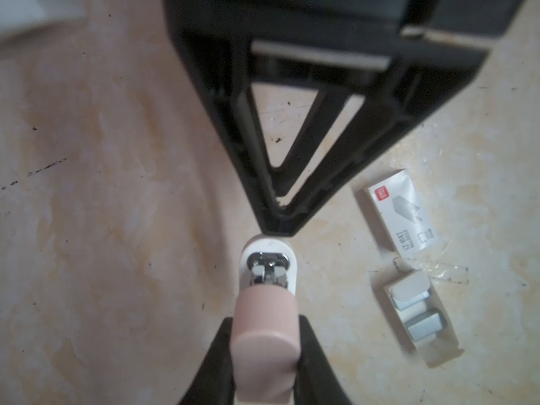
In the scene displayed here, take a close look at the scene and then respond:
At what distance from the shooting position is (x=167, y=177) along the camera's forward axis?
0.20 metres

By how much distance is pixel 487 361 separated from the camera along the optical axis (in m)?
0.18

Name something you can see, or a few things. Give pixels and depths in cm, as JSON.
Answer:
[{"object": "open card tray", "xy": [442, 350], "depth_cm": 17.3}, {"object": "staples", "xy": [410, 291], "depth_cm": 17.0}, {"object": "pink stapler", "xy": [265, 326], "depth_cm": 6.6}, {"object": "white sleeve", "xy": [401, 213], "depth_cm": 16.9}]

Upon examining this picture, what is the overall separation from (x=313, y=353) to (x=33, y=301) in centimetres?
27.4

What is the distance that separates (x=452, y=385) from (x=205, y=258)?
22.1cm

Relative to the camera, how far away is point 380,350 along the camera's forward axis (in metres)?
0.19

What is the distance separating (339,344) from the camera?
0.19 metres

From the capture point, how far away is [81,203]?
0.661 ft

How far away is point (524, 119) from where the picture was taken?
0.18m

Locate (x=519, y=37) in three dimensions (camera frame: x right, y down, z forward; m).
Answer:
(0.187, -0.116, 0.175)

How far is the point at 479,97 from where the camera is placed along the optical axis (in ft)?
0.58

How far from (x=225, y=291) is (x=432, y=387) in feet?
0.59

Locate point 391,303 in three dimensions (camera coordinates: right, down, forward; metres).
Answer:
(0.097, 0.076, 0.187)

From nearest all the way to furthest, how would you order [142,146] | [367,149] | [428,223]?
[367,149]
[428,223]
[142,146]

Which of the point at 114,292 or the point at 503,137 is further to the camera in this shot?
the point at 114,292

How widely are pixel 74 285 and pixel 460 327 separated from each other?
33.0 centimetres

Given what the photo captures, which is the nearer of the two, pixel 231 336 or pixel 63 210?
pixel 231 336

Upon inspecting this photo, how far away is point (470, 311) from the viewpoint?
0.603 ft
